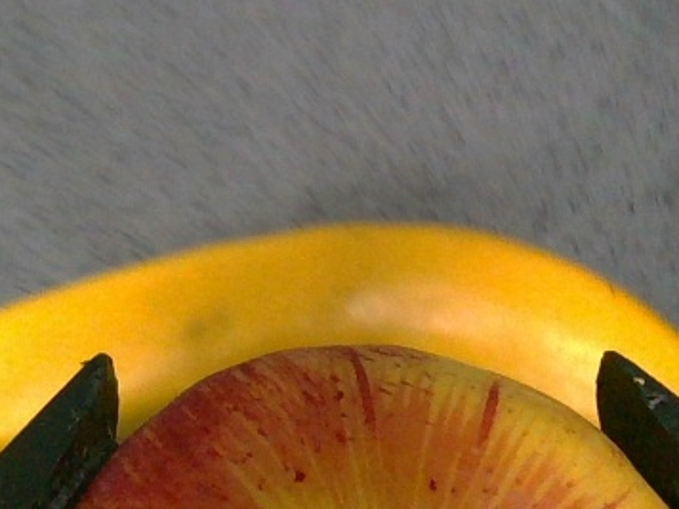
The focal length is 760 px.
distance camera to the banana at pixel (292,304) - 5.6 in
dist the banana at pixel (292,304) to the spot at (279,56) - 3.9 in
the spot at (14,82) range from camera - 8.2 in
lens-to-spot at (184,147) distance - 7.9 in
